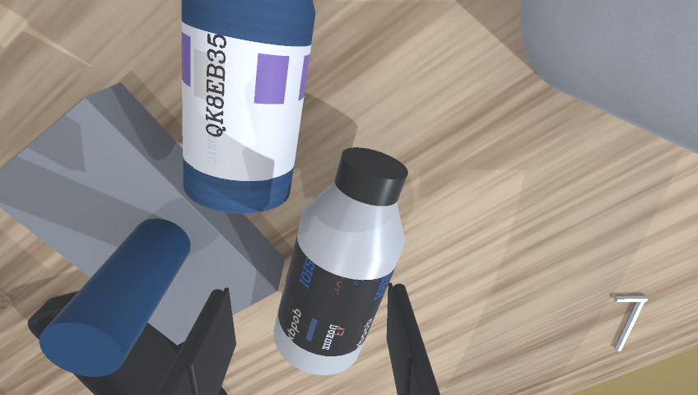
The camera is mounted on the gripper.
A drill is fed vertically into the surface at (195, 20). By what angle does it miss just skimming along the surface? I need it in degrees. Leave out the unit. 55
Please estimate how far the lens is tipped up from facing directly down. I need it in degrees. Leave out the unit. 29
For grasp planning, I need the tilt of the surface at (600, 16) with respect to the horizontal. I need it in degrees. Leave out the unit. 90
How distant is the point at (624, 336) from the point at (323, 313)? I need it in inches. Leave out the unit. 8.3
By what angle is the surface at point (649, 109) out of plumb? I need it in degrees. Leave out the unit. 0
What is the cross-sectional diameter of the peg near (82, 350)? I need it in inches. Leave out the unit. 1.0
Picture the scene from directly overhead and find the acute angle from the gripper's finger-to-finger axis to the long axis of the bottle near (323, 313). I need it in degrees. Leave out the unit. 75
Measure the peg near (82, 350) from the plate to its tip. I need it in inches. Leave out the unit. 2.5
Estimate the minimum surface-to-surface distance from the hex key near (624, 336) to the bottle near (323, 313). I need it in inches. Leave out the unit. 6.0
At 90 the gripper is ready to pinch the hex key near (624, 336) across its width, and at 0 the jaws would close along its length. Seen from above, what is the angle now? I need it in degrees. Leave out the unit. 89
